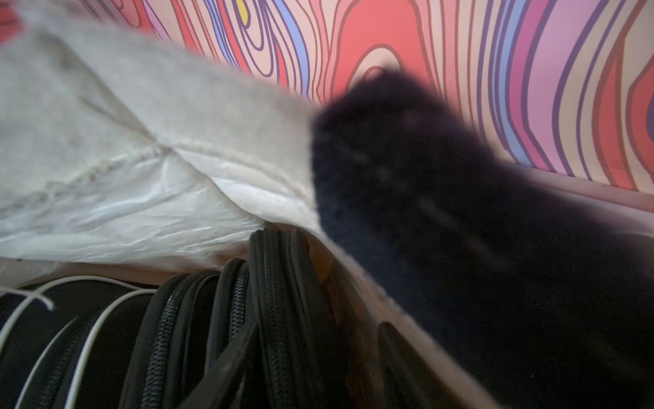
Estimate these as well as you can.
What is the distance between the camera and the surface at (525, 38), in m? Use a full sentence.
From the viewpoint of this photo, the surface at (525, 38) is 0.214 m away.
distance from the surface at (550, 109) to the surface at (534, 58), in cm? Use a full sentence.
Taking depth into account, the surface at (550, 109) and the surface at (534, 58) are 6.1 cm apart.
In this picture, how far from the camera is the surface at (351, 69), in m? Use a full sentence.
From the viewpoint of this photo, the surface at (351, 69) is 0.300 m away.
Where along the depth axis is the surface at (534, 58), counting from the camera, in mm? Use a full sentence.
The surface at (534, 58) sits 223 mm from the camera.
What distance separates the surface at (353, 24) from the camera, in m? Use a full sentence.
The range from the camera to the surface at (353, 24) is 0.257 m.
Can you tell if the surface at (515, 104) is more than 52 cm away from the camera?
no
